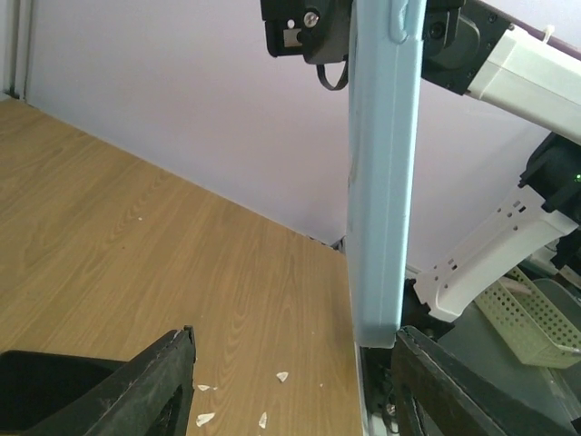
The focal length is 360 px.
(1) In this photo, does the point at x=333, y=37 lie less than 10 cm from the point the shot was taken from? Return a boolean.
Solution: false
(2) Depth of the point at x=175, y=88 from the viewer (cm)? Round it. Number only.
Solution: 66
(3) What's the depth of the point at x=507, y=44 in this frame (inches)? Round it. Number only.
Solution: 10
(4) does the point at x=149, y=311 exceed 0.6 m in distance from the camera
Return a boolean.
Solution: false
